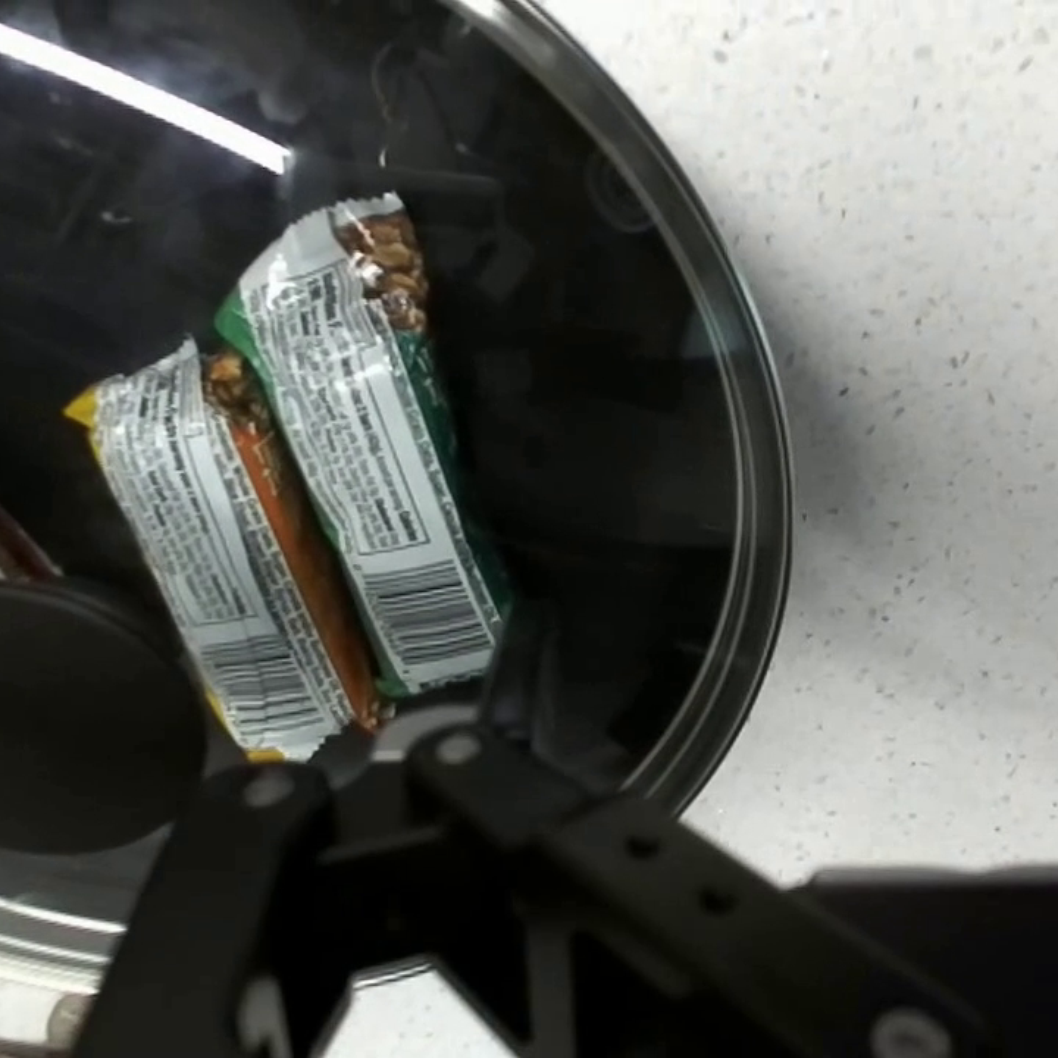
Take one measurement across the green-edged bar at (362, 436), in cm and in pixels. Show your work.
True span ≈ 12.6 cm
Endpoints: (297, 217), (438, 687)
Span in pixels = √((438 - 297)² + (687 - 217)²) = 491 px
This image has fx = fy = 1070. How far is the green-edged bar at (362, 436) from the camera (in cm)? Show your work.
Distance from the camera = focal length · true span / span in pixels = 1070 · 12.6 / 491 = 27.5 cm
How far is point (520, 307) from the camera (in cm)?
26.8
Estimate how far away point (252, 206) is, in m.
0.253
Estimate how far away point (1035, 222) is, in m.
0.268
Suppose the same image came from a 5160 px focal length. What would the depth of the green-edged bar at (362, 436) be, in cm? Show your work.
Distance from the camera = focal length · true span / span in pixels = 5160 · 12.6 / 491 = 132.4 cm
